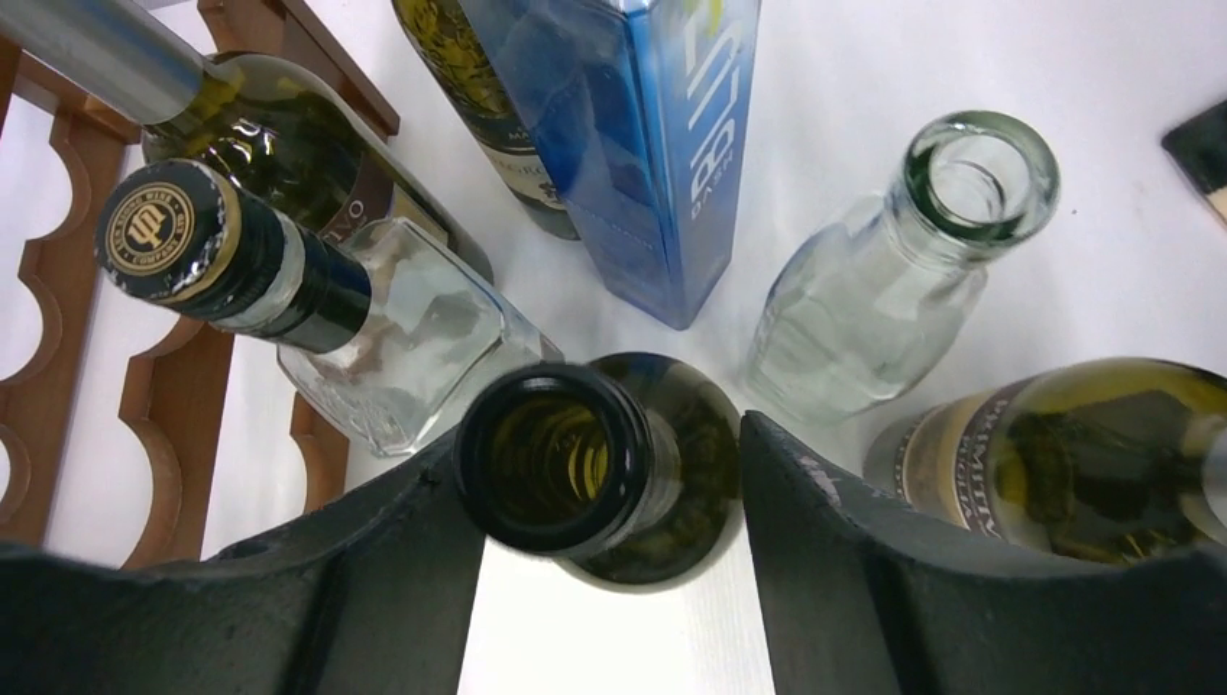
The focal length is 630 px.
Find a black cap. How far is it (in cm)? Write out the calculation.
Location: (190, 239)
Opposite edges: (159, 303), (222, 177)
Size in pixels = √((222 − 159)² + (303 − 177)²) = 141 px
Physical size ≈ 2.6 cm
Distance from the camera = focal length × physical size / size in pixels = 630 × 2.6 / 141 = 11.6 cm
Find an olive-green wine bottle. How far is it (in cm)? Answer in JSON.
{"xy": [633, 452], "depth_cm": 8.6}
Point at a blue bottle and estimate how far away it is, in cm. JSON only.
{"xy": [624, 71], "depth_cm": 14.7}
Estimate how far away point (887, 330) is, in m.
0.173
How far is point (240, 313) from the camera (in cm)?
13.1
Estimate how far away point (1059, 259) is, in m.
0.365
